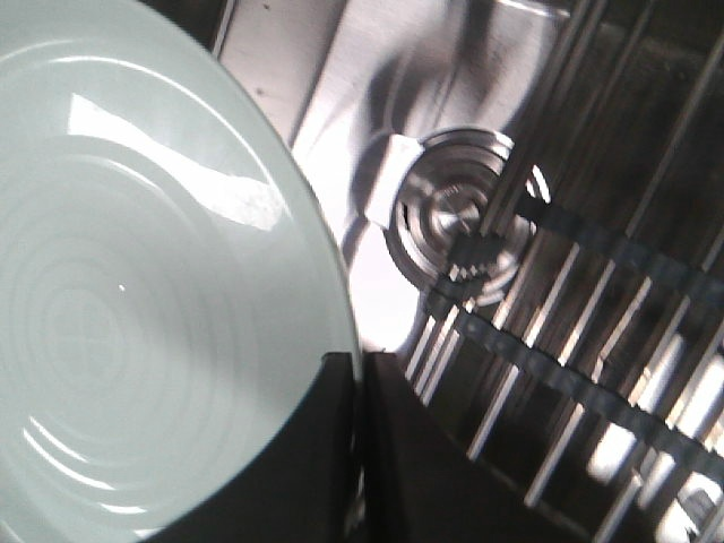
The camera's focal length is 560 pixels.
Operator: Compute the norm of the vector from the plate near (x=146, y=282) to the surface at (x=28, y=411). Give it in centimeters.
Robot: About 5.7cm, straight-line.
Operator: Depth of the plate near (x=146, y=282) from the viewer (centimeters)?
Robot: Estimated at 14.9cm.
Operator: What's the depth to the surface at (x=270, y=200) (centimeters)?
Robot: The depth is 13.3cm.
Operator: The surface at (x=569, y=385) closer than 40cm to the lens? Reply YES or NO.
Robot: YES
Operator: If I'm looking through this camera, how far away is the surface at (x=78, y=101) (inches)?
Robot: About 5.8in.
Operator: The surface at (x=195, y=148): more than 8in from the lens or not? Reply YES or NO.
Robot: NO
